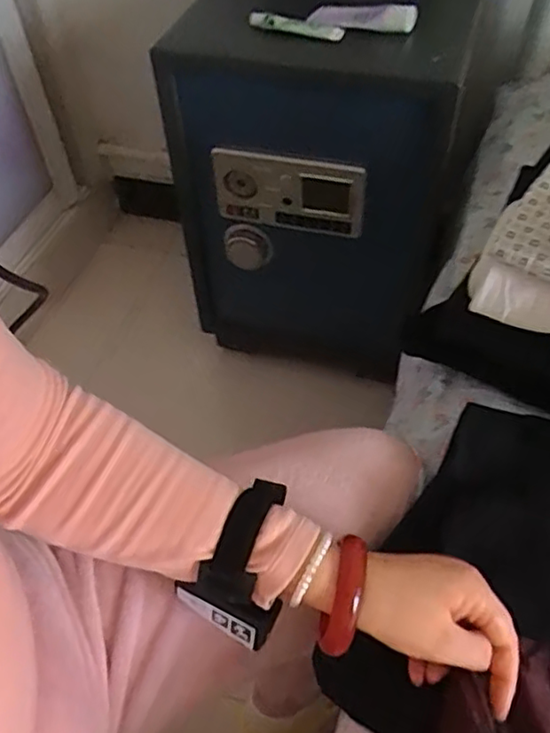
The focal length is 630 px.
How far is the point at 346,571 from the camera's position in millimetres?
385

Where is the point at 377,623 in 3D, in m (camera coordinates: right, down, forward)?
(0.060, 0.151, 0.374)

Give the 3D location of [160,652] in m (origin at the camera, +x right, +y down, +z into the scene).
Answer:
(-0.086, 0.215, 0.479)

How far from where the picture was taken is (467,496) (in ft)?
1.60

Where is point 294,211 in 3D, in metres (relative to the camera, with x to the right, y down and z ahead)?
(0.026, -0.216, 0.873)

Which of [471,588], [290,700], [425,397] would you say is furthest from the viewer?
[290,700]

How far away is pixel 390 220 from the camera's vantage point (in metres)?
1.18

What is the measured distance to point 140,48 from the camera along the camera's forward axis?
43.42 inches

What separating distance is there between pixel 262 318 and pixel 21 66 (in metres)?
0.62

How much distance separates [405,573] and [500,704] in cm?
9.8

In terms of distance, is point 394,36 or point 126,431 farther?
point 394,36

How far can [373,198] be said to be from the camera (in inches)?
45.27

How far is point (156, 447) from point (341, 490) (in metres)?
0.17

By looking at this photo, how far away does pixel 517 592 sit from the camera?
0.43 metres

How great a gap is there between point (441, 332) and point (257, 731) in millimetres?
584

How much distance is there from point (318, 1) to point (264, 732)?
37.21 inches

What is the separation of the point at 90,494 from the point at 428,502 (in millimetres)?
262

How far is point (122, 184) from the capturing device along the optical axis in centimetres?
141.6

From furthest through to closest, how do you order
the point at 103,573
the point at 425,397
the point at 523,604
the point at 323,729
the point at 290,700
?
the point at 323,729 → the point at 290,700 → the point at 425,397 → the point at 103,573 → the point at 523,604

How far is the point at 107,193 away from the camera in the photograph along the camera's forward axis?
1423 mm

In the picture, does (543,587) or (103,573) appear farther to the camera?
(103,573)

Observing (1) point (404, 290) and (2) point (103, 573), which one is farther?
(1) point (404, 290)

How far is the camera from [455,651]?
37.1cm
